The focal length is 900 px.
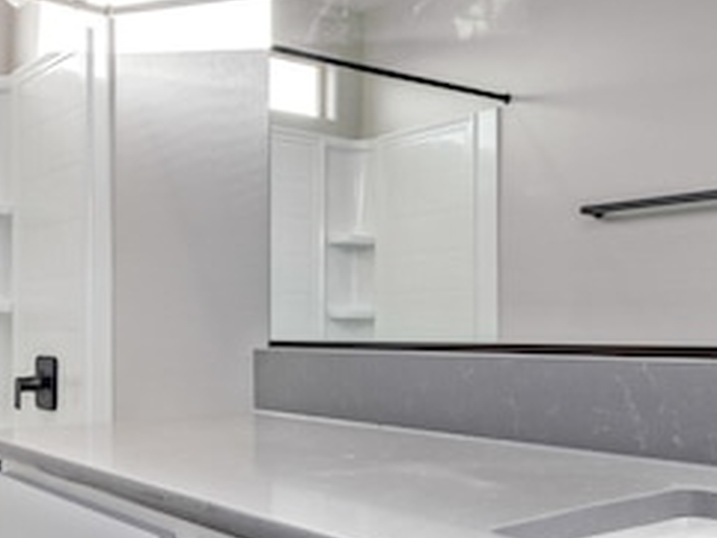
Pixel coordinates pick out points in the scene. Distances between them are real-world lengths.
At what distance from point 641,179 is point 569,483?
464 mm

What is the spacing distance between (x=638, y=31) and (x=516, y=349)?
50cm

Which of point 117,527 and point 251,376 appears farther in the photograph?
point 251,376

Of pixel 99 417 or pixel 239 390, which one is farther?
pixel 99 417

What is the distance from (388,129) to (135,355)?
1.02 m

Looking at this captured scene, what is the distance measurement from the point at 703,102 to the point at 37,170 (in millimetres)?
2291

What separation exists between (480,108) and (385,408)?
0.55 m

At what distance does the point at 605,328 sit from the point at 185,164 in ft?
4.24

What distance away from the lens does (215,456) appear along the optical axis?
1256 mm

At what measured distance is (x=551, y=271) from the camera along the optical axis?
4.52 feet

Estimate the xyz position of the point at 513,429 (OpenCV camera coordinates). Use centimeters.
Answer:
(24, 25, 136)

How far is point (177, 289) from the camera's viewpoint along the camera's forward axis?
2245 mm

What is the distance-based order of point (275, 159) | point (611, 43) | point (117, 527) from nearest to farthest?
point (117, 527)
point (611, 43)
point (275, 159)

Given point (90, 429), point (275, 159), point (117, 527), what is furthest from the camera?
point (275, 159)

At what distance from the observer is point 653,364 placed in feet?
3.87

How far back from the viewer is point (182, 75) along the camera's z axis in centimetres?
229

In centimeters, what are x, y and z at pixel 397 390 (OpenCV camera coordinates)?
(7, 22, 159)

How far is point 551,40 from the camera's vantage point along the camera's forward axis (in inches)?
55.9

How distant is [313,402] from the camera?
180 centimetres

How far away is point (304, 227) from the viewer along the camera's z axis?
75.5 inches

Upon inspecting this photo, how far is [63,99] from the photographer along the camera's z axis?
2.74m

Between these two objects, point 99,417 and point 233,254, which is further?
point 99,417

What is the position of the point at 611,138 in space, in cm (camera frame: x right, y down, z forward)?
(36, -18, 131)
